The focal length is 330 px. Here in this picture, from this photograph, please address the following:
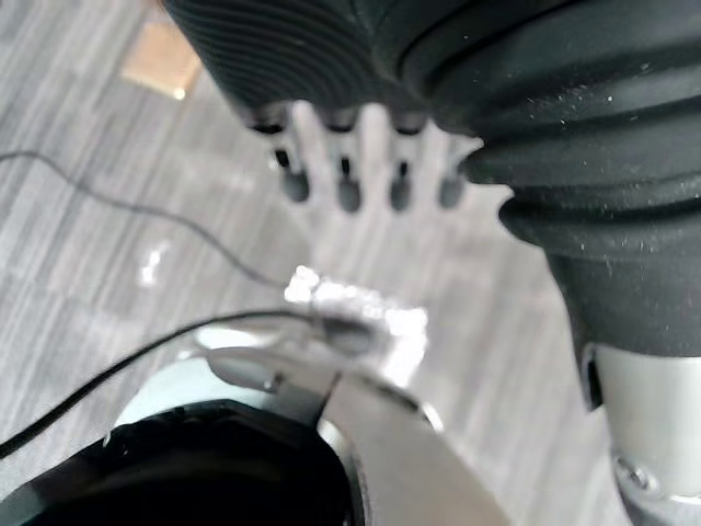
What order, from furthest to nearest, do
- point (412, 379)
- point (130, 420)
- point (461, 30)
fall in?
point (412, 379)
point (130, 420)
point (461, 30)

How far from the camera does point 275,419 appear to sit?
17.5 cm

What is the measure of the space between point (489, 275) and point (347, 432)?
0.50m

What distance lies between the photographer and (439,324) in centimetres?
60.1

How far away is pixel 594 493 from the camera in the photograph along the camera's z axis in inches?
23.85

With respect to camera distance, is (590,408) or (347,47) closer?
(347,47)

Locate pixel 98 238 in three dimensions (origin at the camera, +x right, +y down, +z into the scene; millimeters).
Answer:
(-486, -68, 614)

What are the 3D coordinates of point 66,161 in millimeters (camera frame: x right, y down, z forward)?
(-555, -214, 623)

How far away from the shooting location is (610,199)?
0.197 feet

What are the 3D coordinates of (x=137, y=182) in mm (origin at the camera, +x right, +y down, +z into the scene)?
(-416, -173, 619)

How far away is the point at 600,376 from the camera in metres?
0.09

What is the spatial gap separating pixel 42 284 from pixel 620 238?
0.84 metres

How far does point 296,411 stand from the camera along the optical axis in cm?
17.8

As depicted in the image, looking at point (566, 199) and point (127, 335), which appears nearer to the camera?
point (566, 199)

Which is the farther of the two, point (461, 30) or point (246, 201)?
point (246, 201)

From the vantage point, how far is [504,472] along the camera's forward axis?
0.60 meters

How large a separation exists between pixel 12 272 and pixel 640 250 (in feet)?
2.91

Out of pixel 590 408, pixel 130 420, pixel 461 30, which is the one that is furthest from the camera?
pixel 130 420

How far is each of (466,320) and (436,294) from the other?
7.1cm

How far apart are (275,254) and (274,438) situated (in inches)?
18.42

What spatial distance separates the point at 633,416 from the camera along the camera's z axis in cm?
8.2

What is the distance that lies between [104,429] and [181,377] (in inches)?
23.73

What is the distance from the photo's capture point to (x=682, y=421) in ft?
0.25
